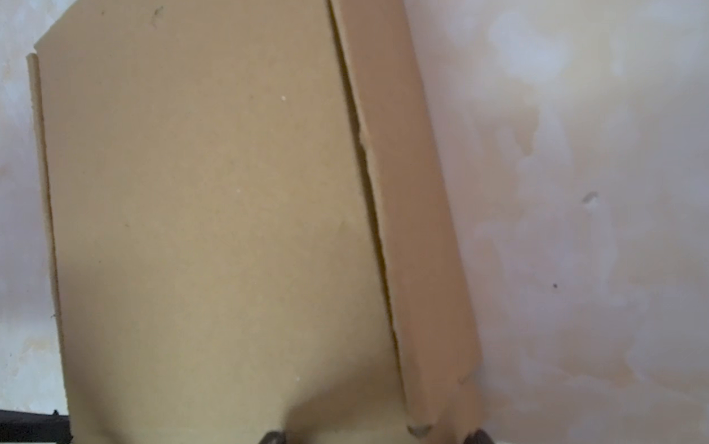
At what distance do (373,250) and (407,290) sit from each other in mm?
11

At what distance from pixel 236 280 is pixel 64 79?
0.113 m

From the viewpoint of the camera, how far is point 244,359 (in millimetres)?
102

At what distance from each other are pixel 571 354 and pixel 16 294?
373mm

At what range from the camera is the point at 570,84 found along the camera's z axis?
0.109 metres

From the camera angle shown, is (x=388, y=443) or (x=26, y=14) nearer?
(x=388, y=443)

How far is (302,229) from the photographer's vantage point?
0.092 meters

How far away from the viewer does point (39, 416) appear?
172mm

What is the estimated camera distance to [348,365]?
8.5cm

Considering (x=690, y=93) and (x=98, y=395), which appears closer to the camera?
(x=690, y=93)

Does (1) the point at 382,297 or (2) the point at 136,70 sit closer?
(1) the point at 382,297

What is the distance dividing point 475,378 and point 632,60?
0.098 metres

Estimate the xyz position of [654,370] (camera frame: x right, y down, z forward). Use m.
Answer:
(0.081, 0.037, 0.096)

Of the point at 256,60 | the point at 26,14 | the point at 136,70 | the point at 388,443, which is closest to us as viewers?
the point at 388,443

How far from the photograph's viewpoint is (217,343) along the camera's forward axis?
4.25 inches

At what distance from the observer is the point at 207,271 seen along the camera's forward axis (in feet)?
0.361

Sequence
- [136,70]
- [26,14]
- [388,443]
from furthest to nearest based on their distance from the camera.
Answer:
[26,14] → [136,70] → [388,443]

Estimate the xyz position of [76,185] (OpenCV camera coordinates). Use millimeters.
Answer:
(-103, -12, 147)

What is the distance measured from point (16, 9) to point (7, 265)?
181 mm

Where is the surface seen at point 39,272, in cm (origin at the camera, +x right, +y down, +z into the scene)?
(-22.4, 3.4, 28.0)

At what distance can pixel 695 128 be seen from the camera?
0.094 m

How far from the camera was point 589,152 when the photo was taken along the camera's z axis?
10.6cm

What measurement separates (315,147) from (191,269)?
54mm
